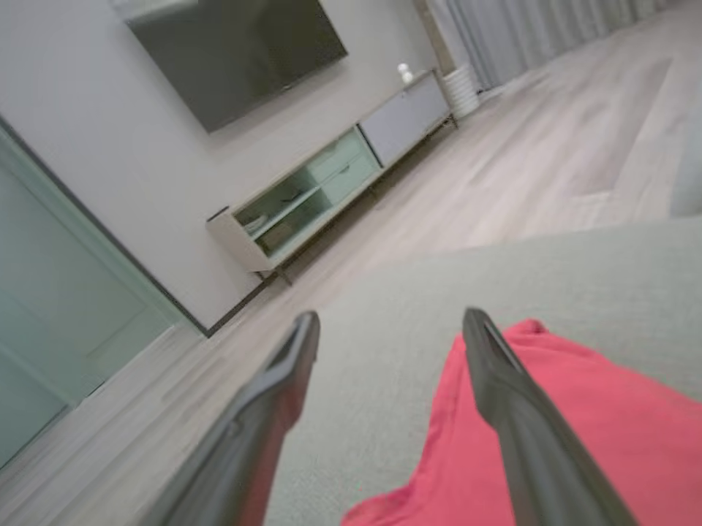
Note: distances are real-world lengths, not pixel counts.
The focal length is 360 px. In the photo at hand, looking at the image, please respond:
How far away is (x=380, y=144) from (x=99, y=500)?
7.467 feet

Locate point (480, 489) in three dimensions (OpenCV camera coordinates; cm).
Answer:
(6.0, 10.6, 15.4)

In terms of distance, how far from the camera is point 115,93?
1.942 meters

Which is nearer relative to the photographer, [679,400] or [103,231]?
[679,400]

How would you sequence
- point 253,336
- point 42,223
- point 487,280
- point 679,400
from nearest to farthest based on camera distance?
point 679,400 → point 487,280 → point 253,336 → point 42,223

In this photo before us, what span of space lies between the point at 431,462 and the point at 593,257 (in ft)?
0.719

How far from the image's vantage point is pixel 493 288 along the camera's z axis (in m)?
0.325

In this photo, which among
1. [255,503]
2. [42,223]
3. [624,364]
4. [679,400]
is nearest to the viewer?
[255,503]

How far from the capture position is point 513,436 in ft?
0.214

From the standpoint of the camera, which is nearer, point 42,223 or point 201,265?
point 201,265

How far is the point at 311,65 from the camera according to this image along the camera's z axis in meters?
2.449

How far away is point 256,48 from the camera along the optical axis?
2.248m

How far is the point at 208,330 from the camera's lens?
2.117 metres

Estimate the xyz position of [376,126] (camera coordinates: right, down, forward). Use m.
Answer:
(0.166, -0.873, 2.366)

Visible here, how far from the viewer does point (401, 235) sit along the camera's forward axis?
169.3 centimetres

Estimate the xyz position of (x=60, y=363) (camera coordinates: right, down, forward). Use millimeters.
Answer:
(-1964, 683, 2519)

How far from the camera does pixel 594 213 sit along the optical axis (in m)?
0.954

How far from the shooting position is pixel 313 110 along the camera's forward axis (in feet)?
8.341

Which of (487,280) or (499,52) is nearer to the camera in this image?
(487,280)

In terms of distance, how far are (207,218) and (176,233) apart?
18.1cm

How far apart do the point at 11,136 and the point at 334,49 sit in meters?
1.853

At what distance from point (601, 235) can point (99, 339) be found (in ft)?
10.212

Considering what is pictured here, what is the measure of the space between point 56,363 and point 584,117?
11.323ft
